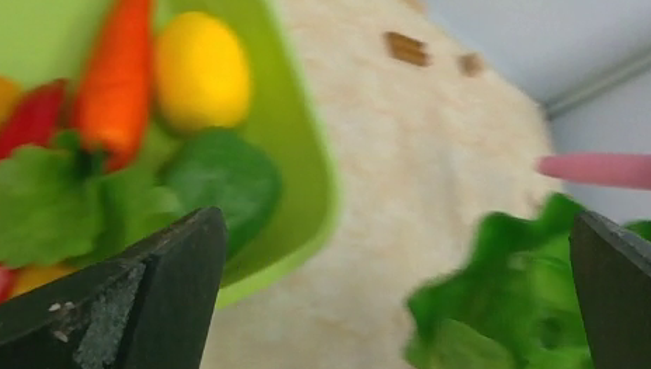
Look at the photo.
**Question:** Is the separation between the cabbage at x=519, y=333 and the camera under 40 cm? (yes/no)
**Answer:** Yes.

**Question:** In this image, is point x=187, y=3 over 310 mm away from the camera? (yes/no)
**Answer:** Yes.

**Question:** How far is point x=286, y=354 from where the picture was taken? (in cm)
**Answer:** 42.1 cm.

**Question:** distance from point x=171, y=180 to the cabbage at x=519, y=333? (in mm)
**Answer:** 226 mm.

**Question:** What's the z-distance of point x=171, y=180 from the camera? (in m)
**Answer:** 0.348 m.

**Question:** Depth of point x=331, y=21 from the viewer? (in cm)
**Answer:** 62.9 cm.

